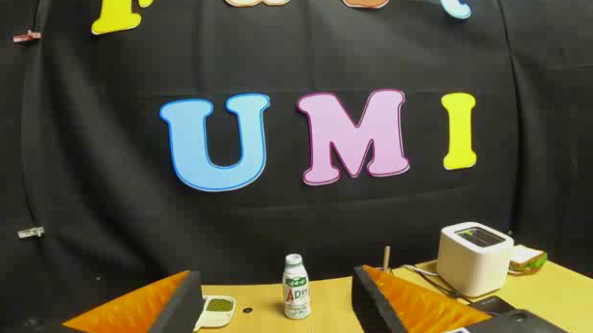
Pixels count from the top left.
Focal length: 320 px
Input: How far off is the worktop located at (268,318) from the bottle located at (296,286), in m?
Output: 0.143 m
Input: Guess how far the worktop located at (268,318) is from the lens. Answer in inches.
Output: 27.4 in
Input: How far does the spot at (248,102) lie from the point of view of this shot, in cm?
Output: 89.6 cm
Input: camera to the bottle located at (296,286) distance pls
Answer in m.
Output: 0.666 m
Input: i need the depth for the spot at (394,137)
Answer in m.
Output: 0.966 m
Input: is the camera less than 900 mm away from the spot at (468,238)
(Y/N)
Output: Y
